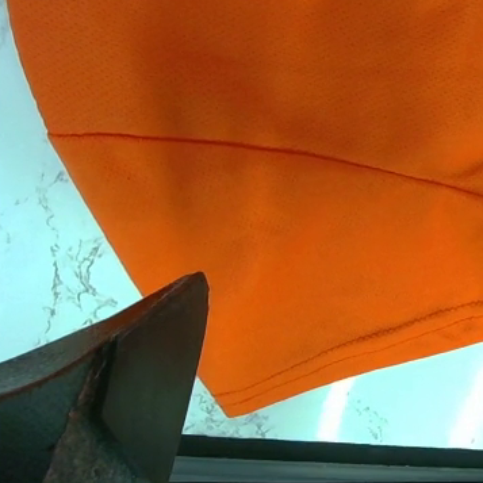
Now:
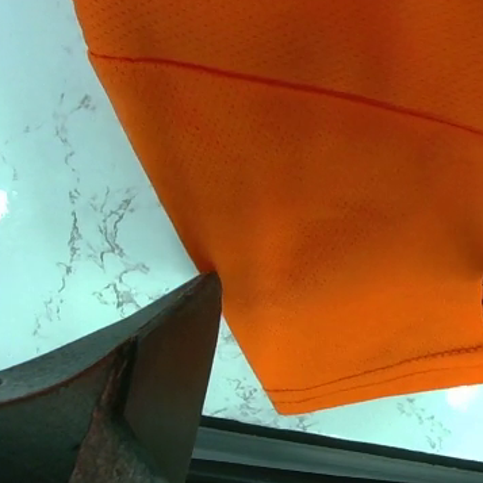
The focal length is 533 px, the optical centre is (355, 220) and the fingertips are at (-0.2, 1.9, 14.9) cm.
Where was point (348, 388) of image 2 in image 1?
[281, 384]
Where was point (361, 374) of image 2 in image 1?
[289, 368]
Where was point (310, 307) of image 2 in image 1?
[246, 317]
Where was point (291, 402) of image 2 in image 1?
[235, 403]
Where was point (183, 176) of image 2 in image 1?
[132, 224]
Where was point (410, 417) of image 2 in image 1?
[349, 410]
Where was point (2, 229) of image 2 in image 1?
[0, 284]
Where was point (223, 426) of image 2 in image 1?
[193, 443]
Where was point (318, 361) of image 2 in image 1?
[253, 362]
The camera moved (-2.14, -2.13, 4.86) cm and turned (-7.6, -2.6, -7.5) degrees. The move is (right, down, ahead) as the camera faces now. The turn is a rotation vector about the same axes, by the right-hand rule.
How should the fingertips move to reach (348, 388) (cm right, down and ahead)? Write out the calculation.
Same point in image 1: (281, 384)
Lens distortion: small
With the camera's turn undone = (281, 384) rotated by (7.6, 2.6, 7.5) degrees = (292, 300)
Shift in y = 300 - 388 = -88 px
Pixels from centre = 300 - 220 = 80 px
Depth = (focal length * move down - pixels from centre * move ahead) / shift = (533 * (-2.13) - 80 * 4.86) / (-88) = (-1135.29 - 388.8) / (-88) = -1524.09 / (-88) = 17.3 cm
Right of the camera = (x - centre x) * depth / focal length = (348 - 355) * 17.3 / 533 = -0.2 cm
Down from the camera = (y - centre y) * depth / focal length = (388 - 220) * 17.3 / 533 = 5.5 cm
Offset = (right, down, depth) - fingertips = (-0.2, 5.5, 17.3) - (-0.2, 1.9, 14.9) = (0.0, 3.6, 2.4) cm
Is that point where the fingertips would close? no
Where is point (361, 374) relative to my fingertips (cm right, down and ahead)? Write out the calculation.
Same point in image 1: (289, 368)
Lens distortion: small
With the camera's turn undone = (289, 368) rotated by (7.6, 2.6, 7.5) degrees = (301, 286)
Shift in y = 286 - 374 = -88 px
Pixels from centre = 286 - 220 = 66 px
Depth = (focal length * move down - pixels from centre * move ahead) / shift = (533 * (-2.13) - 66 * 4.86) / (-88) = (-1135.29 - 320.76) / (-88) = -1456.05 / (-88) = 16.5 cm
Right of the camera = (x - centre x) * depth / focal length = (361 - 355) * 16.5 / 533 = 0.2 cm
Down from the camera = (y - centre y) * depth / focal length = (374 - 220) * 16.5 / 533 = 4.8 cm
Offset = (right, down, depth) - fingertips = (0.2, 4.8, 16.5) - (-0.2, 1.9, 14.9) = (0.4, 2.9, 1.6) cm
Is that point where the fingertips would close? no
